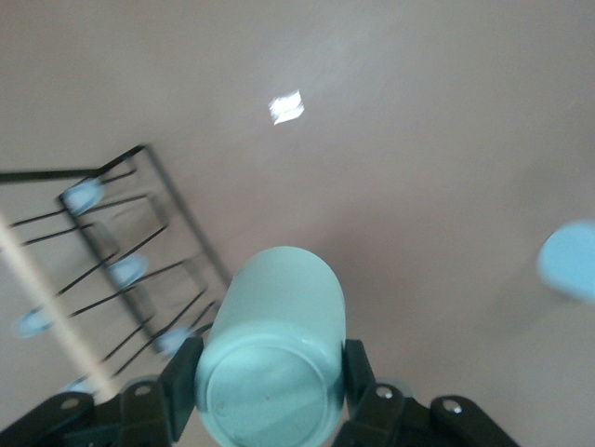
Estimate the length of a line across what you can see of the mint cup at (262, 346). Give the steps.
Physical size: about 4.8 cm
Edge pixels: (207, 344), (341, 349)
Size in the image = sqrt((341 - 207)^2 + (349 - 344)^2) = 134 px
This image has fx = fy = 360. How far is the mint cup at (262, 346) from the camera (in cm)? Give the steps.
Depth = focal length * physical size / size in the image = 360 * 4.8 / 134 = 12.9 cm
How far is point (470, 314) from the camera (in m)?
0.43
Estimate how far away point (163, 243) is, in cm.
43.8
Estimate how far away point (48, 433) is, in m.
0.09
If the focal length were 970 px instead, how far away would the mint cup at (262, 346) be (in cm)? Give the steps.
Depth = focal length * physical size / size in the image = 970 * 4.8 / 134 = 34.7 cm
